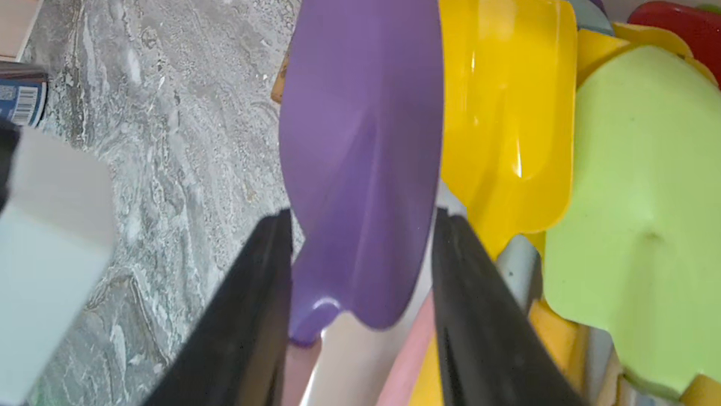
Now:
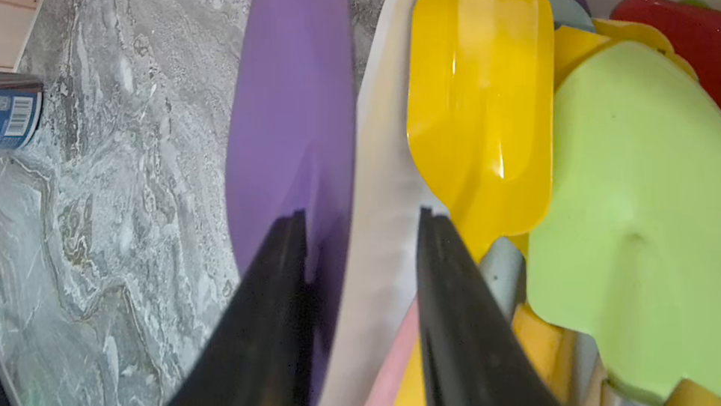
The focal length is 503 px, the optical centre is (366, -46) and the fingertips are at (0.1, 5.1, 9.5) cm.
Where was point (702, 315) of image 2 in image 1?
[719, 313]
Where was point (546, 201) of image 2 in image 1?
[565, 200]
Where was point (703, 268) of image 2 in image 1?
out of view
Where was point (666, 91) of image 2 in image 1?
[686, 95]
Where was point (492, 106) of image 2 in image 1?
[510, 107]
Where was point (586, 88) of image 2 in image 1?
[605, 90]
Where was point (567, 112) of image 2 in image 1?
[585, 114]
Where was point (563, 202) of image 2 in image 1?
[581, 201]
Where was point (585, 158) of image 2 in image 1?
[603, 159]
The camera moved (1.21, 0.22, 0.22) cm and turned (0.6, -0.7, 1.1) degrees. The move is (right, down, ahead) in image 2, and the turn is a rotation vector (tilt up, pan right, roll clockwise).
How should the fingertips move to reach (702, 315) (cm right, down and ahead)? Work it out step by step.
In image 1: (719, 313)
Lens distortion: small
Without the rotation = (719, 313) rotated by (-0.6, 0.7, -1.1) degrees = (738, 317)
Shift in x = 738 - 702 = 36 px
Pixels from centre = 738 - 366 = 372 px
Depth = (focal length * move right - pixels from centre * move ahead) / shift = (503 * 1.21 - 372 * 0.22) / 36 = (608.63 - 81.84) / 36 = 526.79 / 36 = 14.6 cm
Right of the camera: about 9.8 cm
Down from the camera: about 9.8 cm
From the fingertips = (right, down, depth) - fingertips = (9.8, 9.8, 14.6) - (0.1, 5.1, 9.5) = (9.7, 4.7, 5.1) cm
Between the fingers? no
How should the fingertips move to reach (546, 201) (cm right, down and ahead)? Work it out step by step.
In image 1: (565, 200)
Lens distortion: small
Without the rotation = (565, 200) rotated by (-0.6, 0.7, -1.1) degrees = (578, 204)
Shift in x = 578 - 546 = 32 px
Pixels from centre = 578 - 366 = 212 px
Depth = (focal length * move right - pixels from centre * move ahead) / shift = (503 * 1.21 - 212 * 0.22) / 32 = (608.63 - 46.64) / 32 = 561.99 / 32 = 17.6 cm
Right of the camera: about 6.3 cm
Down from the camera: about 8.1 cm
From the fingertips = (right, down, depth) - fingertips = (6.3, 8.1, 17.6) - (0.1, 5.1, 9.5) = (6.2, 3.0, 8.1) cm
Between the fingers? no
